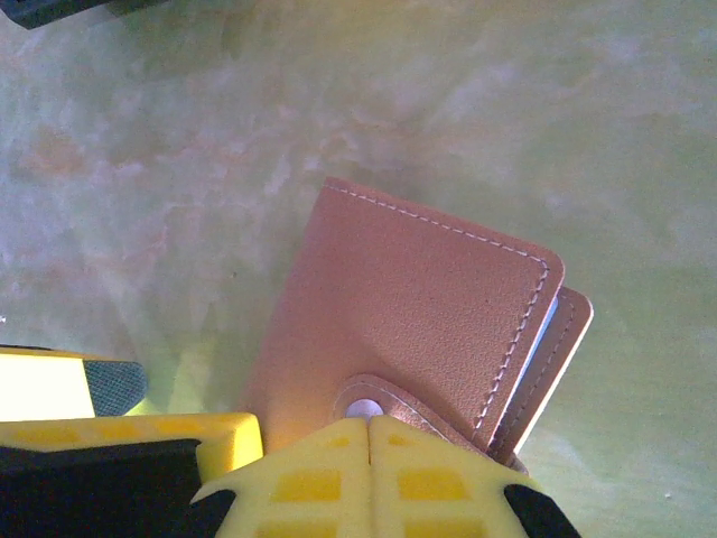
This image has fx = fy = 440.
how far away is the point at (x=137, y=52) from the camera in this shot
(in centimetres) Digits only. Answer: 19.8
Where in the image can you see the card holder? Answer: (x=415, y=314)
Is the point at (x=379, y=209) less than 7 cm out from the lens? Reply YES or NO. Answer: NO
